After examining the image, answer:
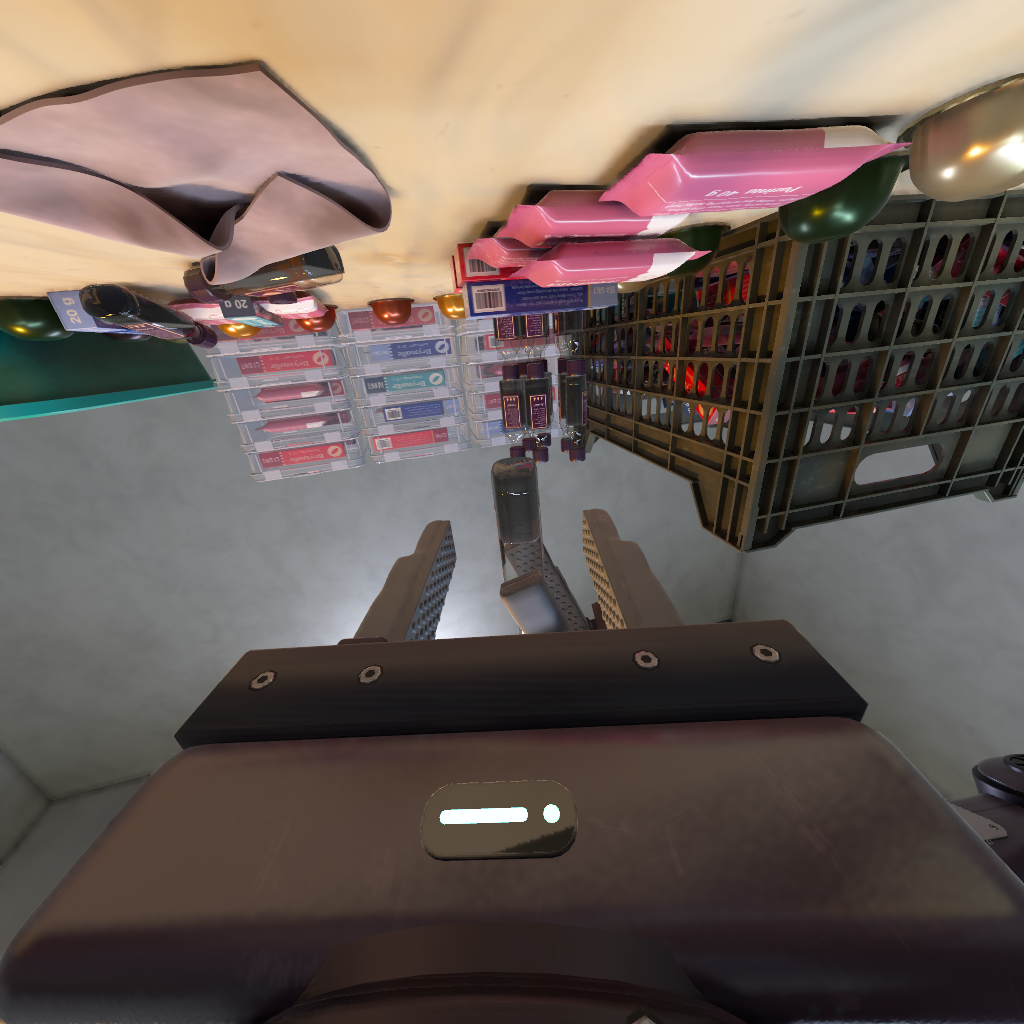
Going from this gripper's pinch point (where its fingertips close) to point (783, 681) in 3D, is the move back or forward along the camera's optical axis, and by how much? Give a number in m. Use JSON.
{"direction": "back", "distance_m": 0.103}

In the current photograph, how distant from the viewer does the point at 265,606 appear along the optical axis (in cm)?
168.9

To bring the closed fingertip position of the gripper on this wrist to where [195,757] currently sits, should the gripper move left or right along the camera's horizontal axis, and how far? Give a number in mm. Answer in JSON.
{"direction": "left", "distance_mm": 51}

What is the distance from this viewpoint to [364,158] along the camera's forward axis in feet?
0.416

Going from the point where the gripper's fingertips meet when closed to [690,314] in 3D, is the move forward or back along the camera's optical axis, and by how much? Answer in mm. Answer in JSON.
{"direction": "forward", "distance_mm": 164}

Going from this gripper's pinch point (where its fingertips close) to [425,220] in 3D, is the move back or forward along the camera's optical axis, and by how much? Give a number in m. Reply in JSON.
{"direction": "forward", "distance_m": 0.028}

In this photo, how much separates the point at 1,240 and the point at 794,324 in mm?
424

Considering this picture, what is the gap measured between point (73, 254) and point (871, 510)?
571 mm

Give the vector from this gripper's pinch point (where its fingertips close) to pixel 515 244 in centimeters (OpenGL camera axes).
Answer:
(0.0, 15.9, -4.4)

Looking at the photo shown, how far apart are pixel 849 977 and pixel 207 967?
61 millimetres

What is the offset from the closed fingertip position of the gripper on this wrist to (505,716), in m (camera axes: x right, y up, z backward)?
(-0.003, -0.022, 0.104)

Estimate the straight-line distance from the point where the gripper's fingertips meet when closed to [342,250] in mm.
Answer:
213

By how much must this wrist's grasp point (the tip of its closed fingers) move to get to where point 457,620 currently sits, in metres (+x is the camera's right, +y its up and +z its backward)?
(-0.290, -0.562, -1.808)

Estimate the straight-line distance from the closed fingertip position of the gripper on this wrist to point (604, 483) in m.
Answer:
1.775

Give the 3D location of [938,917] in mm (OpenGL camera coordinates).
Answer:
(40, -38, -35)

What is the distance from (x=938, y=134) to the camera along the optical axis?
13.3 cm

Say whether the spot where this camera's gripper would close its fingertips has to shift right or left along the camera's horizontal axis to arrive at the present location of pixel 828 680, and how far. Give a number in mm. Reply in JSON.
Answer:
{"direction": "right", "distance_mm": 48}

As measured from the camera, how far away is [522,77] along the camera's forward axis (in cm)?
9.6

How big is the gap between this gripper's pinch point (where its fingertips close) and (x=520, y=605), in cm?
3.2

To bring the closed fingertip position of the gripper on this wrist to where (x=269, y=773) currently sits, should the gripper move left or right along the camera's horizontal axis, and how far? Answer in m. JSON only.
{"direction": "left", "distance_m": 0.037}
